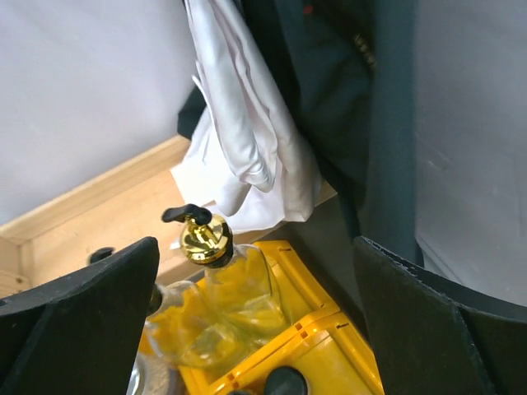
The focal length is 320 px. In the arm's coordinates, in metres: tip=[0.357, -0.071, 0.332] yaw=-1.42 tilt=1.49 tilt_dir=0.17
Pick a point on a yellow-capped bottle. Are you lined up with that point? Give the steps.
Yellow-capped bottle: pixel (242, 287)
Going straight down, the gripper lands at: (304, 347)
Error right in the picture ≈ -0.038 m
Error up in the picture ≈ 0.025 m
Picture right, in the arm's axes = (cos(yaw), sin(yaw)) = (cos(-1.42), sin(-1.42)) = (0.150, -0.989)
Picture up, in the arm's axes = (-sin(yaw), cos(yaw)) = (0.989, 0.150)
Move = error right × picture right + error up × picture up = -0.038 × (0.150, -0.989) + 0.025 × (0.989, 0.150) = (0.019, 0.041) m
Goal = tip + move = (0.357, -0.071) + (0.019, 0.041) = (0.376, -0.030) m
Distance to move = √(0.019² + 0.041²) = 0.045 m
Lined up (within 0.02 m)? 0.045 ≥ 0.02, so no
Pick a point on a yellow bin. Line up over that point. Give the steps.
Yellow bin: pixel (323, 345)
Going straight down, the gripper lands at: (304, 347)
Error right in the picture ≈ 0.019 m
Error up in the picture ≈ 0.013 m
Picture right, in the arm's axes = (cos(yaw), sin(yaw)) = (cos(-1.42), sin(-1.42)) = (0.150, -0.989)
Picture up, in the arm's axes = (-sin(yaw), cos(yaw)) = (0.989, 0.150)
Move = error right × picture right + error up × picture up = 0.019 × (0.150, -0.989) + 0.013 × (0.989, 0.150) = (0.016, -0.017) m
Goal = tip + move = (0.357, -0.071) + (0.016, -0.017) = (0.373, -0.088) m
Distance to move = √(0.016² + (-0.017)²) = 0.023 m
Lined up before the move (within 0.02 m)? 0.023 ≥ 0.02, so no
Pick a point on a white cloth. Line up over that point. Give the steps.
White cloth: pixel (249, 160)
Going straight down, the gripper lands at: (304, 347)
Error right in the picture ≈ -0.016 m
Error up in the picture ≈ 0.097 m
Picture right, in the arm's axes = (cos(yaw), sin(yaw)) = (cos(-1.42), sin(-1.42)) = (0.150, -0.989)
Picture up, in the arm's axes = (-sin(yaw), cos(yaw)) = (0.989, 0.150)
Move = error right × picture right + error up × picture up = -0.016 × (0.150, -0.989) + 0.097 × (0.989, 0.150) = (0.094, 0.030) m
Goal = tip + move = (0.357, -0.071) + (0.094, 0.030) = (0.451, -0.041) m
Distance to move = √(0.094² + 0.030²) = 0.099 m
Lined up before the move (within 0.02 m)? 0.099 ≥ 0.02, so no
